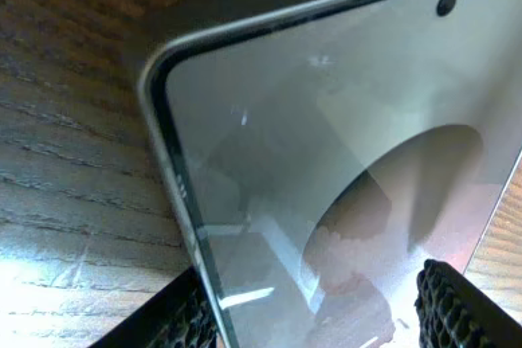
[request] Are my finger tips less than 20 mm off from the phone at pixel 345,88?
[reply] No.
